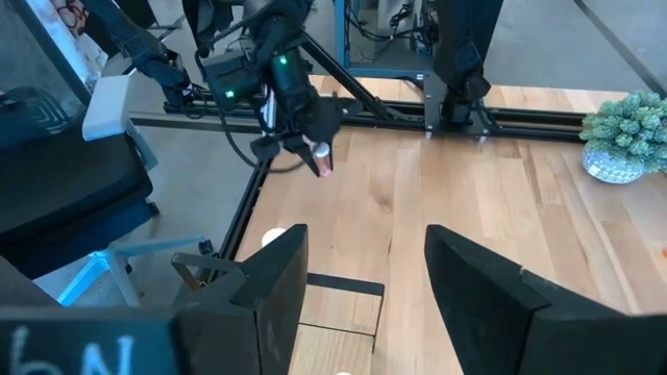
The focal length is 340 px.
For this image, is point (253, 297) less than 2 inches away from the camera?
no
For this image, is the bottle near (324, 163) less than 27 inches away from the camera?
yes
For this image, is point (602, 113) less than 10 inches away from the camera?
no
For this image, is point (608, 270) less than 30 inches away from the camera?
yes
